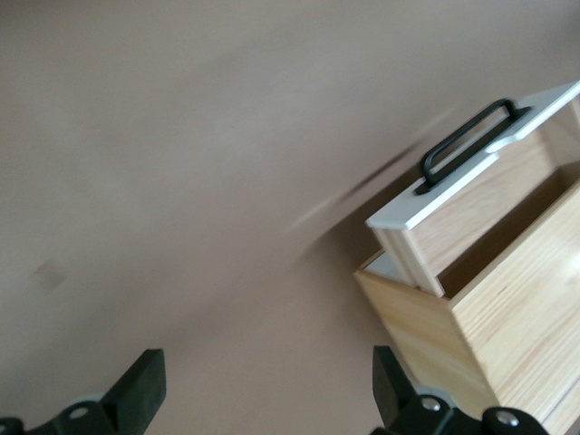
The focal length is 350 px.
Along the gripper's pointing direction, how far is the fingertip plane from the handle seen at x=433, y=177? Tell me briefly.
0.245m in the pointing direction.
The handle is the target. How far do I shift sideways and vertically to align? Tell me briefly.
0.171m right and 0.092m up, roughly.
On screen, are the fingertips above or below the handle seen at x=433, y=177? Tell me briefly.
In the photo, the fingertips are below the handle seen at x=433, y=177.
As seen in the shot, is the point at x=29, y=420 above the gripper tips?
No.
